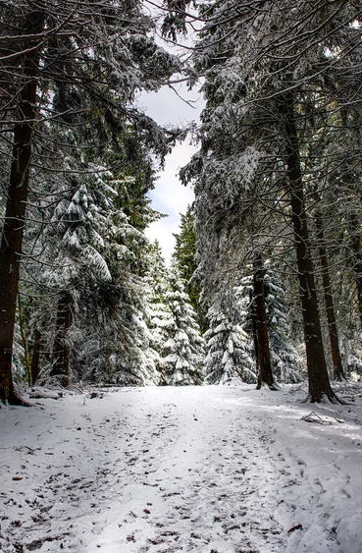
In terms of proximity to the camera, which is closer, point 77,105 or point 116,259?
point 77,105

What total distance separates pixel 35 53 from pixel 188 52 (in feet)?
10.9

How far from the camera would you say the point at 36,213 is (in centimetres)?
1002

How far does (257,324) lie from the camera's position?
1102 cm

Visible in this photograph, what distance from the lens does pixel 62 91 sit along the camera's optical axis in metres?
7.37

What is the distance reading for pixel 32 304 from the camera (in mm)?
14540

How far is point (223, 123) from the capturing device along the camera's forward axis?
7.59 meters

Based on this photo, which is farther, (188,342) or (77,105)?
(188,342)

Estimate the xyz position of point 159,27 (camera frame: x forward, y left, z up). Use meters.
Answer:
(4.38, 0.30, 3.40)

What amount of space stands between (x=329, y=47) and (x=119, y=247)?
9.10 m

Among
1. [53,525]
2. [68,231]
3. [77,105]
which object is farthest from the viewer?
[68,231]

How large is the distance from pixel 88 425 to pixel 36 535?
3284mm

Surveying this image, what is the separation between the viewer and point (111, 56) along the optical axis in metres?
5.57

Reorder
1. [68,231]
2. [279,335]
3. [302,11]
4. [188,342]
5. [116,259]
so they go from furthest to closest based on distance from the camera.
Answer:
[188,342] > [279,335] > [116,259] > [68,231] > [302,11]

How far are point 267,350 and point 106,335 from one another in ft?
20.9

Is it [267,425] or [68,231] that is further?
[68,231]

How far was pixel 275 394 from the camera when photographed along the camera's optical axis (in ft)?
30.7

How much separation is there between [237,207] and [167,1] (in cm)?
492

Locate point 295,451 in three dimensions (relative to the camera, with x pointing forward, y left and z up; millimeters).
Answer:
(4329, -1605, -2447)

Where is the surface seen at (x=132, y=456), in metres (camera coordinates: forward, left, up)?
(4.68, 0.73, -2.72)

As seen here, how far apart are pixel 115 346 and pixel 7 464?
9.37 meters

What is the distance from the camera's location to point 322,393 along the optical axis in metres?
7.06

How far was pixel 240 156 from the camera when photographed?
7.67 metres
